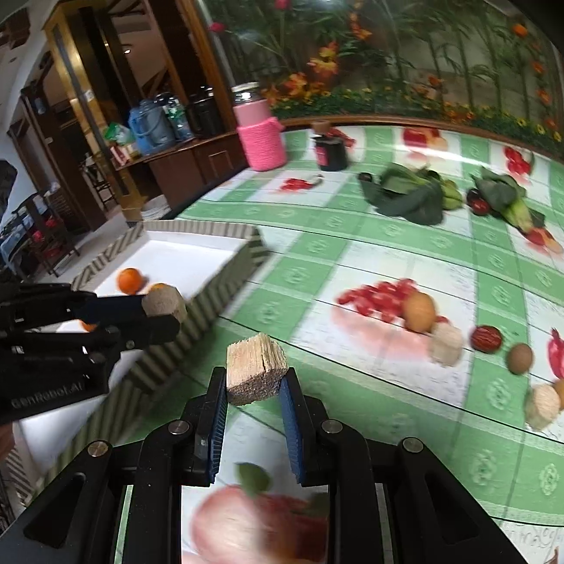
[INFO] farther one between the cork lid and the tan round fruit: cork lid
[INFO] the wooden block at (256, 369) to the pale cut chunk at (447, 344) dist (cm): 13
[INFO] larger camera distance the pale cut chunk or the pink knitted sleeve: pink knitted sleeve
